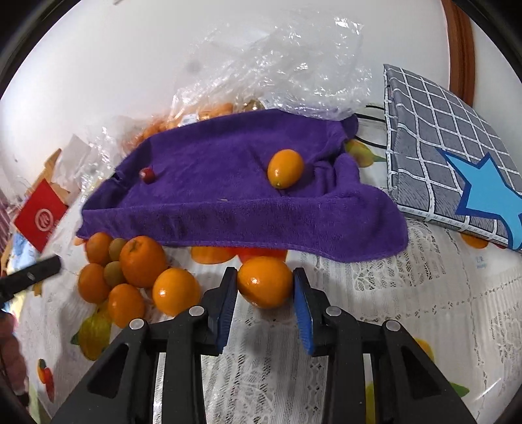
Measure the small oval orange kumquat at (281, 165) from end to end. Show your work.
Actual size ≈ 3.3 cm
Edge pixels: (272, 156), (297, 181)
Apparent size = √((297 − 272)² + (181 − 156)²) = 35 px
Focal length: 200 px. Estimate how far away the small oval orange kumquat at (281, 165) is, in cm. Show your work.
Depth = focal length × actual size / apparent size = 200 × 3.3 / 35 = 18.9 cm
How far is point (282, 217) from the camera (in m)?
0.131
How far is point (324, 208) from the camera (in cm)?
12.0
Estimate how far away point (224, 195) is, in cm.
19.6
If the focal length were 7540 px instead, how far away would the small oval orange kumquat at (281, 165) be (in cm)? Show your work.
Depth = focal length × actual size / apparent size = 7540 × 3.3 / 35 = 710.9 cm
